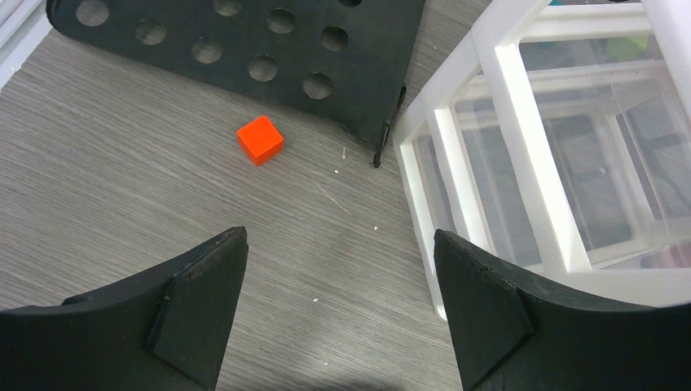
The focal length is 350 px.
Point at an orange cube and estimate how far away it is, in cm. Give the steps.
Location: (260, 138)
Opposite edges: (245, 150), (276, 129)
Size in pixels = √((276 − 245)² + (150 − 129)²) = 37 px
Physical size ≈ 2.7 cm
Depth = focal length × physical size / size in pixels = 350 × 2.7 / 37 = 25.5 cm
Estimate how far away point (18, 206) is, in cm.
23.6
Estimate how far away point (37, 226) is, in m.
0.236
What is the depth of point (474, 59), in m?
0.182
